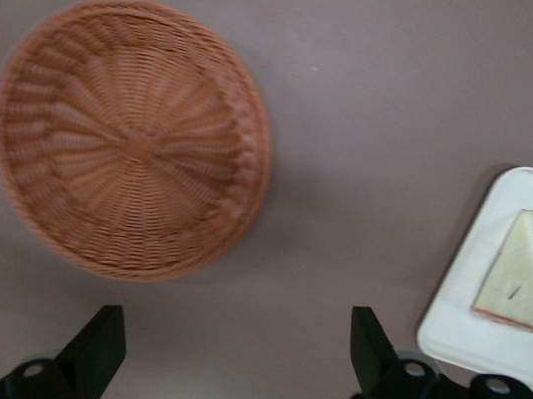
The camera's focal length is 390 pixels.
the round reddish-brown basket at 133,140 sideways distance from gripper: left 0.142 metres
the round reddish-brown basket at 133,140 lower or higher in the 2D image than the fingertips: higher
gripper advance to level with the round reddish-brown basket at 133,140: 0.291 metres
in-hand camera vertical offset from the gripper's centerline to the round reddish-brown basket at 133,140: up 0.059 metres
